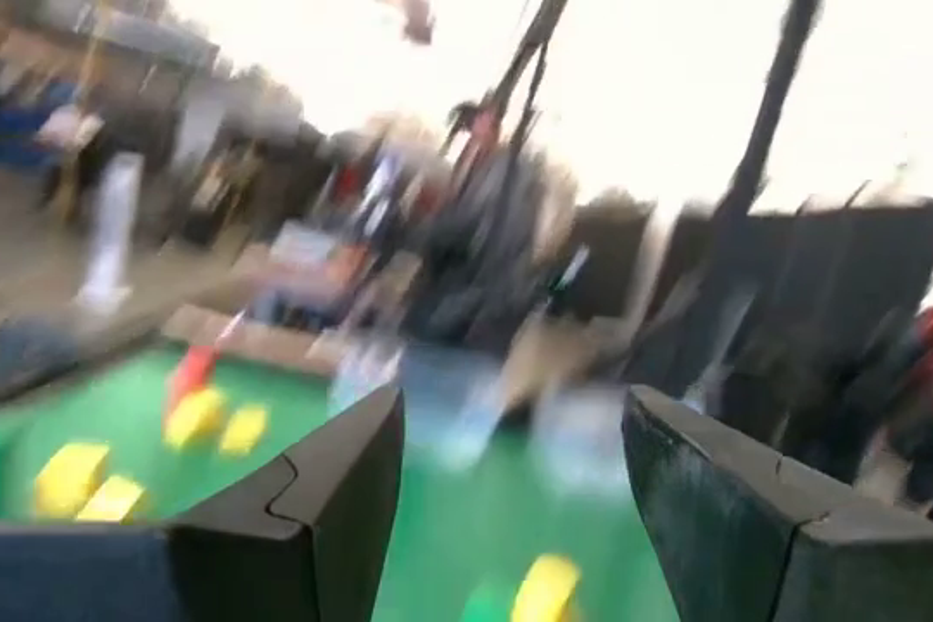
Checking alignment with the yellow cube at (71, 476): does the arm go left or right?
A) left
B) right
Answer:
A) left
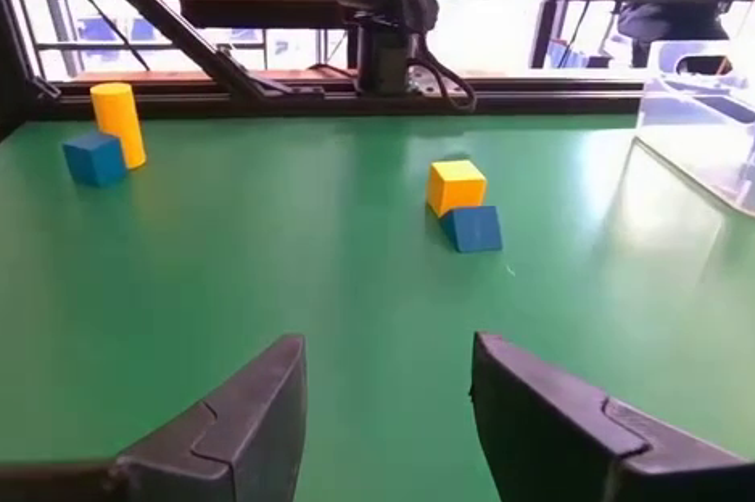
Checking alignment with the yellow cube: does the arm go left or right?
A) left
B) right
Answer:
B) right
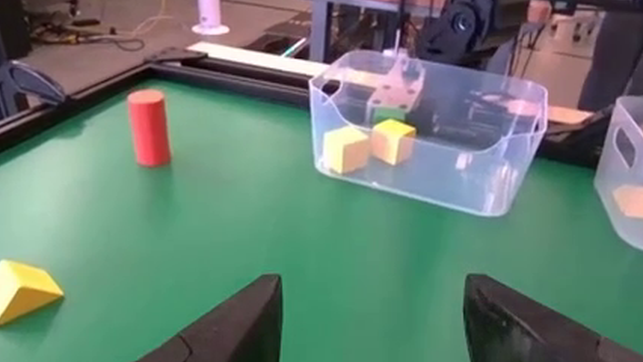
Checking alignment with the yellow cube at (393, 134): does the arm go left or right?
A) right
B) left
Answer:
A) right
